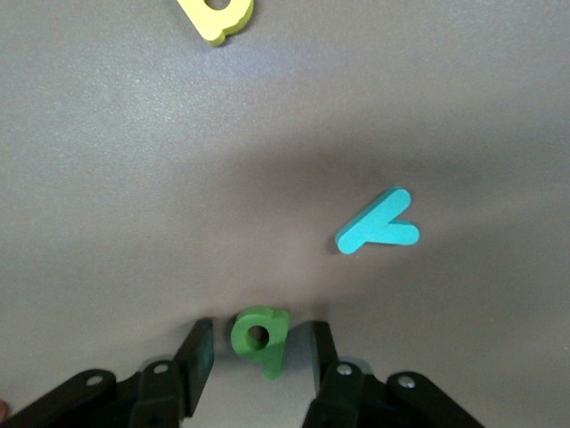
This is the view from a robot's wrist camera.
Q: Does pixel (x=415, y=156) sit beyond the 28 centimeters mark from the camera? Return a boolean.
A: False
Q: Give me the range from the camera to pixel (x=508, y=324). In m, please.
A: 0.154 meters.
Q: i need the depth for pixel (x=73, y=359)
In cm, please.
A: 16.0 centimeters.
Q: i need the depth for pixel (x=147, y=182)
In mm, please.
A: 141 millimeters.
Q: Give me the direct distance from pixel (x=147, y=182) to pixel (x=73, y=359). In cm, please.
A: 9.4 centimeters.
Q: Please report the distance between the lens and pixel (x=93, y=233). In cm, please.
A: 14.6 centimeters.
